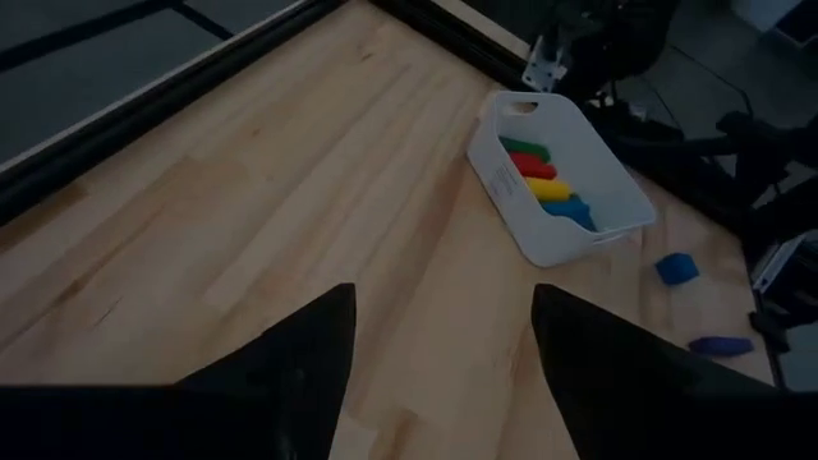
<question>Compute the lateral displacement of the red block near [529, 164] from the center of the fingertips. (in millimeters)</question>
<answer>right by 133 millimeters</answer>
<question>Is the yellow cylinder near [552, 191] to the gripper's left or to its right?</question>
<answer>right</answer>
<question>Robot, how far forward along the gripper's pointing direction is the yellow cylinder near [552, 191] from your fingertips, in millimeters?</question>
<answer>377 millimeters</answer>
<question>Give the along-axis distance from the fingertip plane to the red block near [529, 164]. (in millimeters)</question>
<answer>410 millimeters</answer>
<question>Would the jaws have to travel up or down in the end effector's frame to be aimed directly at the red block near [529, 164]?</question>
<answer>down</answer>
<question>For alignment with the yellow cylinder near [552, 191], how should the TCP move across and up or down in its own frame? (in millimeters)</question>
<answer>right by 154 millimeters; down by 62 millimeters</answer>
